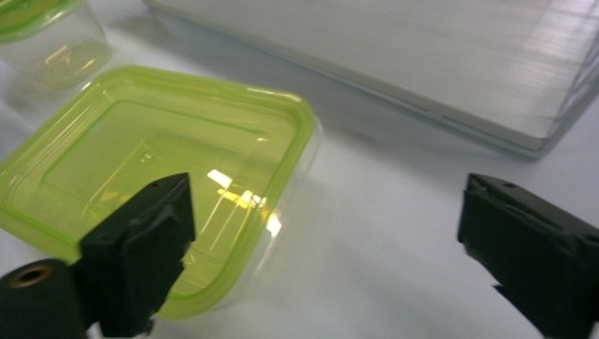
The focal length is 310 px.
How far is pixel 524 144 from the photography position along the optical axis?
0.162 meters

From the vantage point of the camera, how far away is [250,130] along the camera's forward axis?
20.3 centimetres

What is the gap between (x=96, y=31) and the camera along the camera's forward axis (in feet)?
0.907

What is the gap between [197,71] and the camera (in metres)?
0.261

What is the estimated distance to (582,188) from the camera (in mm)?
154

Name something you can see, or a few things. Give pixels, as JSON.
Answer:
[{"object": "white wire basket", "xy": [396, 64]}, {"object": "green lid", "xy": [28, 13]}]

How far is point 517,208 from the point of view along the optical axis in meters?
0.072

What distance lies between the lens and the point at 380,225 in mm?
160

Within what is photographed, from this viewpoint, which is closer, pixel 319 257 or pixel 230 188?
pixel 319 257

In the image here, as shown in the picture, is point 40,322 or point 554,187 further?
point 554,187

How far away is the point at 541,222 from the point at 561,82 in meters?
0.158

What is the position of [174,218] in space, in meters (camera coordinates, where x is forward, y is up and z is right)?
(0.080, -0.013, -0.032)

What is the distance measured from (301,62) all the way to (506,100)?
0.452 ft

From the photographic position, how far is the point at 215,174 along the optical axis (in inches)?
7.56

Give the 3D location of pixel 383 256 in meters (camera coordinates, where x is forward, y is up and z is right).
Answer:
(0.151, -0.042, 0.042)

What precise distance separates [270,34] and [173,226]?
0.209 meters

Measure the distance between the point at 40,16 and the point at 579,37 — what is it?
37.3 cm

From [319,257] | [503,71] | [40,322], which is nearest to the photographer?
[40,322]
